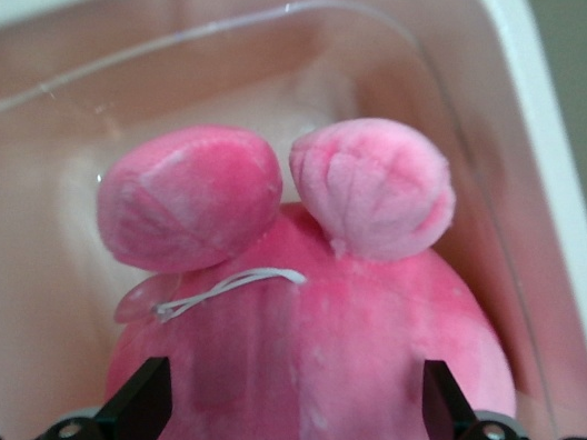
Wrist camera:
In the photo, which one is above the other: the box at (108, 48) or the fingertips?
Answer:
The box at (108, 48)
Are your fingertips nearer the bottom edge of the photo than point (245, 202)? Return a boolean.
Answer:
True
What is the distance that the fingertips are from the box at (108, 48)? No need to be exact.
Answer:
~14 cm
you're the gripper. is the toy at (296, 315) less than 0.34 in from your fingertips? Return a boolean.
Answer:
False
